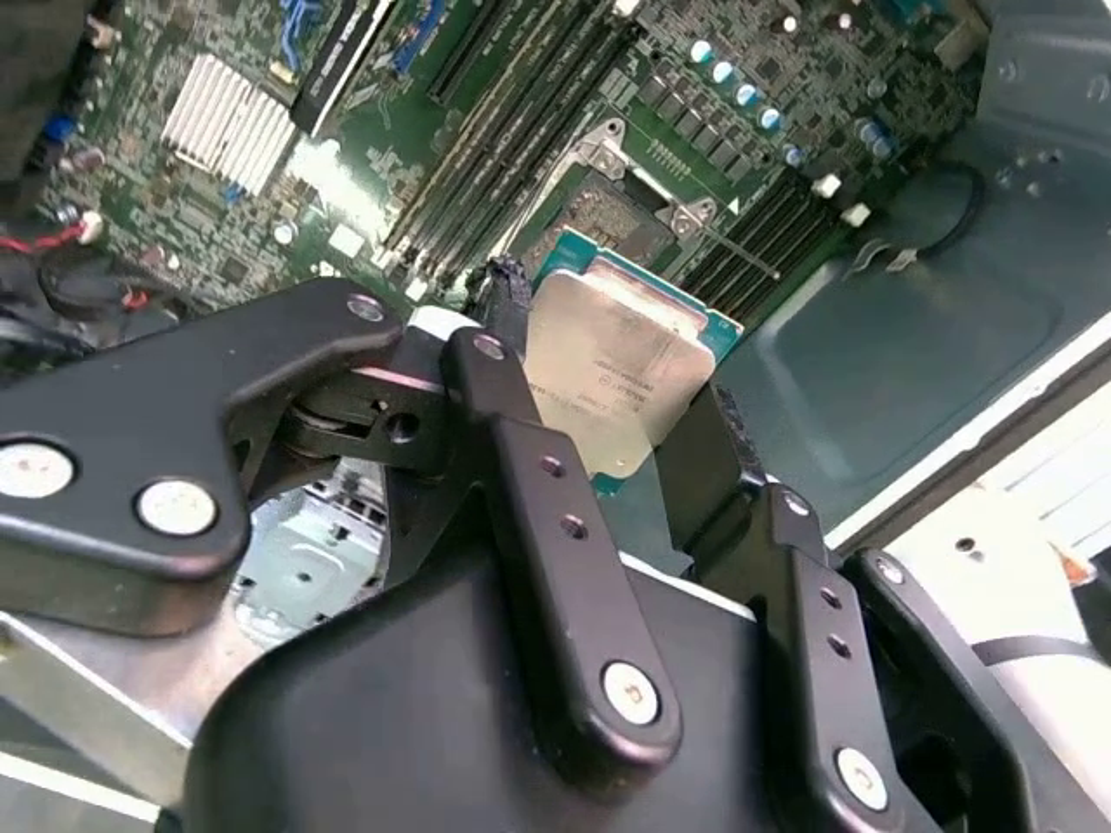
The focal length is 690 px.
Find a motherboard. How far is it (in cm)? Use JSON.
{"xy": [264, 146], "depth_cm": 29.3}
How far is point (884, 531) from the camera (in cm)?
22.1
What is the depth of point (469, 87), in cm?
28.9
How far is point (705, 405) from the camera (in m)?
0.151
